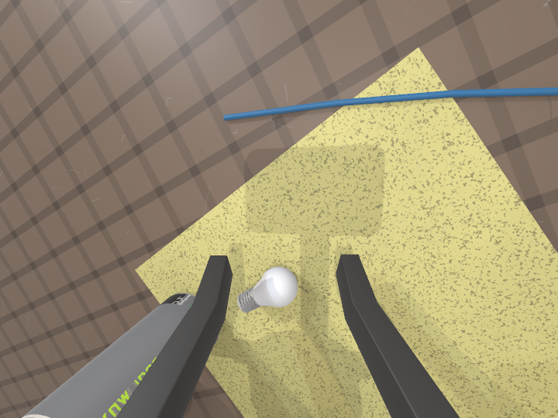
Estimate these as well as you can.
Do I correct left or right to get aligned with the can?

left

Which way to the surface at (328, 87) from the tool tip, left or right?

right

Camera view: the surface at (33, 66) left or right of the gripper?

left

